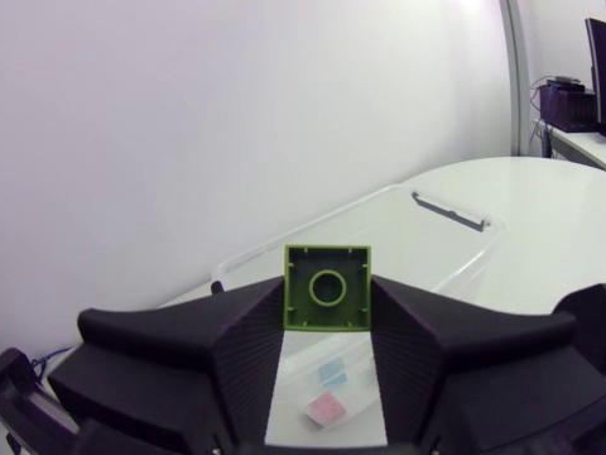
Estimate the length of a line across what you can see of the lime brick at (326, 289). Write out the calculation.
Real span: about 3.3 cm
Endpoints: (326, 245), (326, 331)
Span in pixels = 331 - 245 = 86 px
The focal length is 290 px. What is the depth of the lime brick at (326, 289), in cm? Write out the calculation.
Depth = focal length * real span / span in pixels = 290 * 3.3 / 86 = 11.1 cm
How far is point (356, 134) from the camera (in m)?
0.711
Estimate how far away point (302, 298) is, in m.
0.103
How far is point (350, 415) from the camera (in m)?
0.270
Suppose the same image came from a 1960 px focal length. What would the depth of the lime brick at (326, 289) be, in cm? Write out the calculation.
Depth = focal length * real span / span in pixels = 1960 * 3.3 / 86 = 75.2 cm
